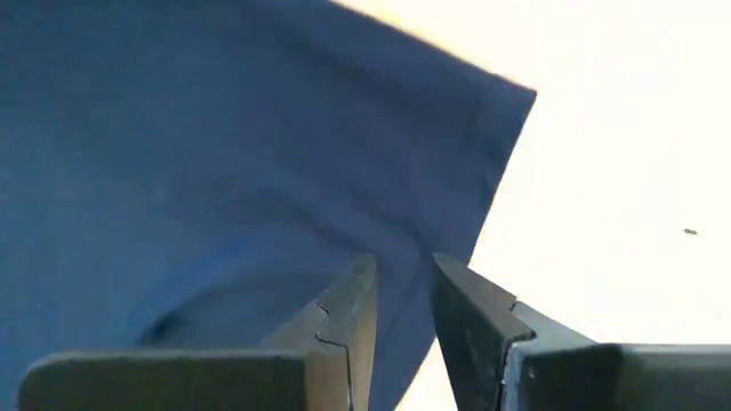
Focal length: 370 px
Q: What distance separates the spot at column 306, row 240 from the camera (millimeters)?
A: ~165 millimeters.
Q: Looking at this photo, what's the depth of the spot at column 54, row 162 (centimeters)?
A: ~18 centimeters.
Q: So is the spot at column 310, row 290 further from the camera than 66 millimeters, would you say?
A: Yes.
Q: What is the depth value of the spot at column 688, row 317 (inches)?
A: ~5 inches.
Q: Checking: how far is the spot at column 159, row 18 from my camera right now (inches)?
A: ~7 inches.
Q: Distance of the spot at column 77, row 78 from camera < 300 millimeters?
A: Yes.
